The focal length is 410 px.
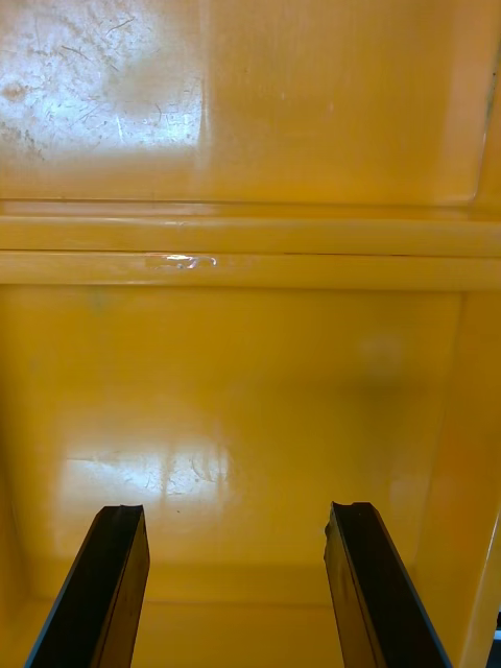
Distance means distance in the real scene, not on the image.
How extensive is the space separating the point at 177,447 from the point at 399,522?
0.170 m

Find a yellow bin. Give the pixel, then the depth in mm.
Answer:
(251, 396), 268 mm

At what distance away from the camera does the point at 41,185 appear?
23.1 cm

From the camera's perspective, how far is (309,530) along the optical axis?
0.300 metres

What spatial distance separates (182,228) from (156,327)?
0.310ft

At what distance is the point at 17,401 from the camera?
0.273 m

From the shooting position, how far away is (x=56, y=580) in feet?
1.052

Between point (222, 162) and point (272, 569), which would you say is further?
point (272, 569)

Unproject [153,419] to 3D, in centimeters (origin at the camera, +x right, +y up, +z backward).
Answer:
(-5.8, -6.4, -27.4)

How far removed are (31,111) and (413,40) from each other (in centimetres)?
20.4

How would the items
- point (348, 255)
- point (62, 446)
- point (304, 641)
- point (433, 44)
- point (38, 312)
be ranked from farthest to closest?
point (304, 641)
point (62, 446)
point (38, 312)
point (433, 44)
point (348, 255)

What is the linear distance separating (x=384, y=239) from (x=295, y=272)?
4.0 cm

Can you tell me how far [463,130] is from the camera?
0.719ft

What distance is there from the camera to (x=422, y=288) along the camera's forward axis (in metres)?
0.181

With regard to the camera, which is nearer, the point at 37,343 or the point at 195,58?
the point at 195,58

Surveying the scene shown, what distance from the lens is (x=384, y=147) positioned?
22.3 cm

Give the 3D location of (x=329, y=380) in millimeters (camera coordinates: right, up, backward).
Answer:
(57, -36, -264)

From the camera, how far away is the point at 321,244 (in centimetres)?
17.6
